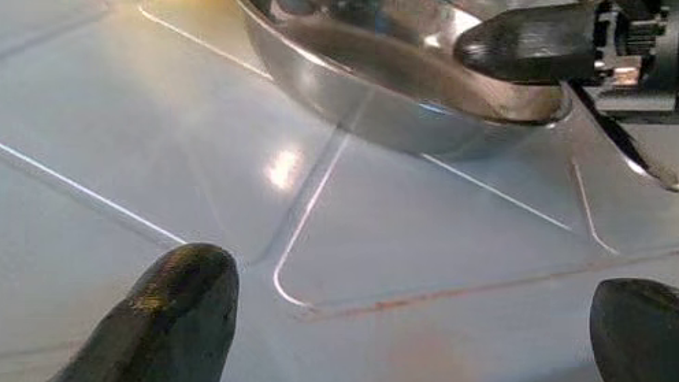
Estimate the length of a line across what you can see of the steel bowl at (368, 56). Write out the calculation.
Real size ≈ 12.5 cm
Endpoints: (243, 11), (551, 122)
Size in the image = √((551 − 243)² + (122 − 11)²) = 327 px
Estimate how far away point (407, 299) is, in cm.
15.7
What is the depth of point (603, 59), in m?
0.192
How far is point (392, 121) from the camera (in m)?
0.209
